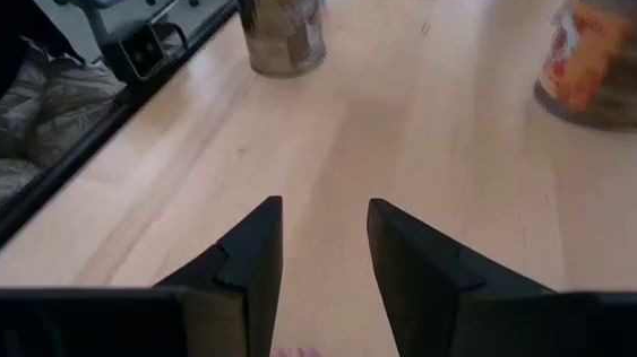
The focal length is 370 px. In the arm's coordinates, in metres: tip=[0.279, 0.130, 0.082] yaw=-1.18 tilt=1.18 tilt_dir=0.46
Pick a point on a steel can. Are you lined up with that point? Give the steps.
Steel can: at (278, 12)
Spot straight below the gripper: (345, 337)
Offset right in the image ≈ -0.029 m
Offset up in the image ≈ 0.227 m
Image right, in the arm's axes = (cos(yaw), sin(yaw)) = (cos(-1.18), sin(-1.18)) = (0.381, -0.925)
Image up, in the arm's axes = (-sin(yaw), cos(yaw)) = (0.925, 0.381)
Move = offset right × image right + offset up × image up = -0.029 × (0.381, -0.925) + 0.227 × (0.925, 0.381) = (0.199, 0.113) m
Target = tip + move = (0.279, 0.130) + (0.199, 0.113) = (0.478, 0.243) m
Length of the move = √(0.199² + 0.113²) = 0.229 m
Lined up (within 0.02 m)? 0.229 ≥ 0.02, so no
